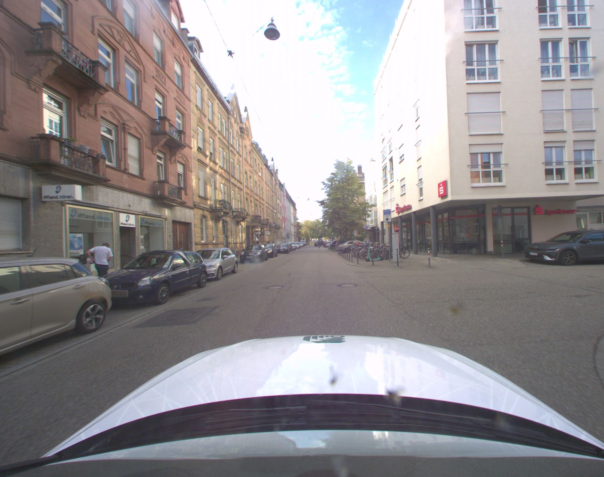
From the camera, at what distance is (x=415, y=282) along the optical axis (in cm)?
815

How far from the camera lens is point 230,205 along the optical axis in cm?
2438

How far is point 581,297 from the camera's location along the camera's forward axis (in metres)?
5.28

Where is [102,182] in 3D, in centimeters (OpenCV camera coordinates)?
(-786, -220, 1079)

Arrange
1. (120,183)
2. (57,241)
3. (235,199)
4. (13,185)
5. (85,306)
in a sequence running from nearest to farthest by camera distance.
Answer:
(85,306), (13,185), (57,241), (120,183), (235,199)

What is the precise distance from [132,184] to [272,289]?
9899 millimetres

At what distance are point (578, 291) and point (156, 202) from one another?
17912mm

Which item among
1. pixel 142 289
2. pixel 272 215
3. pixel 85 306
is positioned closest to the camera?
pixel 85 306

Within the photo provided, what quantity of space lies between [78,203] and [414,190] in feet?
60.8

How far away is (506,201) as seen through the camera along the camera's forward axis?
579 inches

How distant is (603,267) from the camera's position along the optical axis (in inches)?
386

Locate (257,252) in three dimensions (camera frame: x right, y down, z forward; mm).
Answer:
(-3393, 1095, 20426)

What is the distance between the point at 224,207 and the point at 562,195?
2314 centimetres

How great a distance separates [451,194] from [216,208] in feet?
62.9

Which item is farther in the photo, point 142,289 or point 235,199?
point 235,199

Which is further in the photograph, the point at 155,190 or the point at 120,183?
the point at 155,190

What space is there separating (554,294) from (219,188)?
962 inches

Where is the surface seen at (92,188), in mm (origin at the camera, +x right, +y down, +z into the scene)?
(-8413, -2006, 11044)

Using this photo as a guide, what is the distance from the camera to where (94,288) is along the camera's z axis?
5.22 metres

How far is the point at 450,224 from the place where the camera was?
16620 mm

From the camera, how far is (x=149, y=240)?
1574 centimetres

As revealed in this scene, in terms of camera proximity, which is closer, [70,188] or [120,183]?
[70,188]

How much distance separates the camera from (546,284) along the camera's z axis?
6800 millimetres
